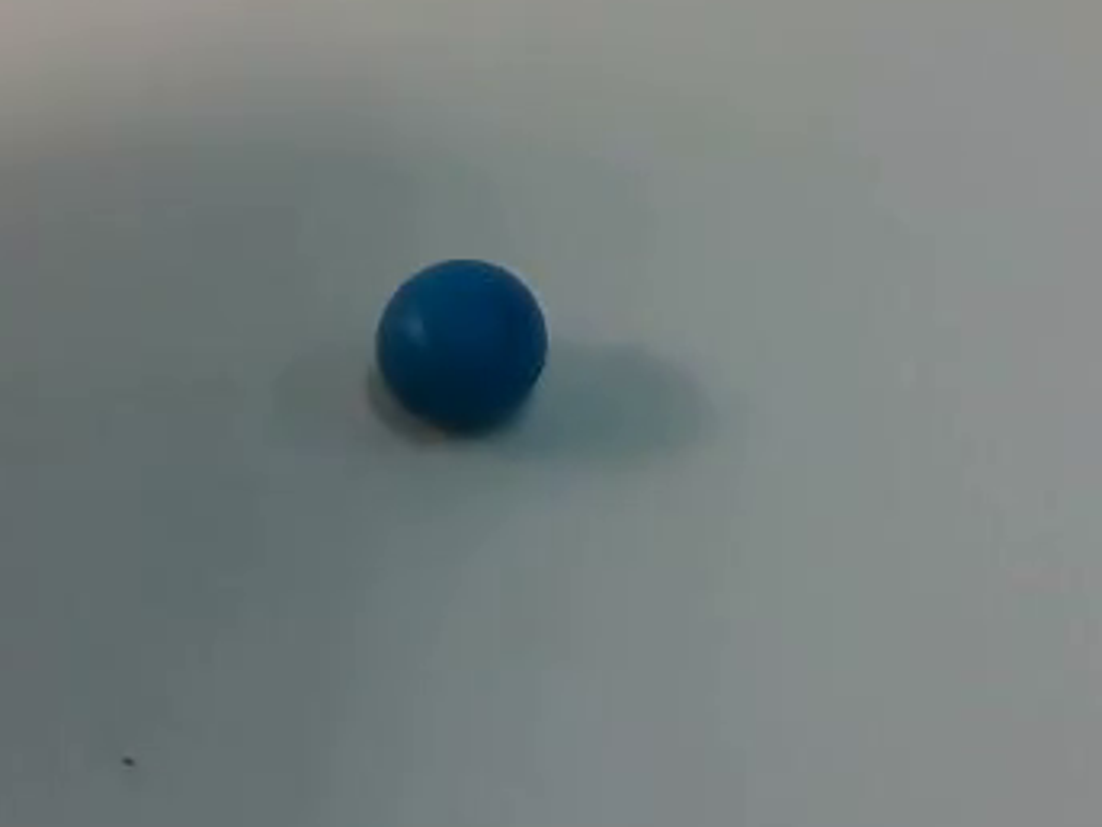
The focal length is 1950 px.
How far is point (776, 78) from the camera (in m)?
0.618
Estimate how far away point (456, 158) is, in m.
0.590
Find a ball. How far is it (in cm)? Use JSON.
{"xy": [456, 344], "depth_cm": 48.9}
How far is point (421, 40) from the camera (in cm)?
62.8
